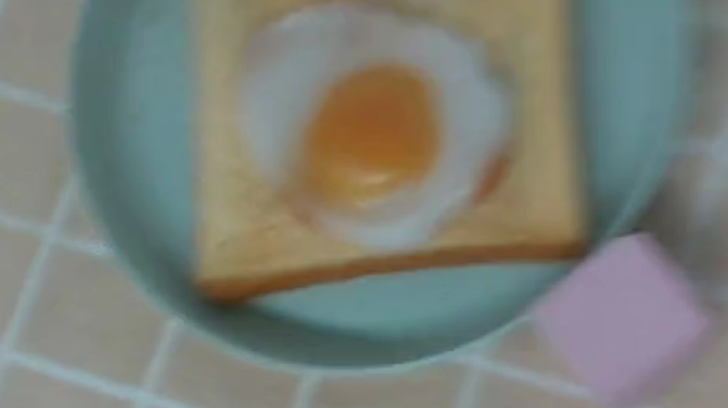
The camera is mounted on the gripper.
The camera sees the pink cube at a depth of 38.3cm.
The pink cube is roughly 3.8cm across.
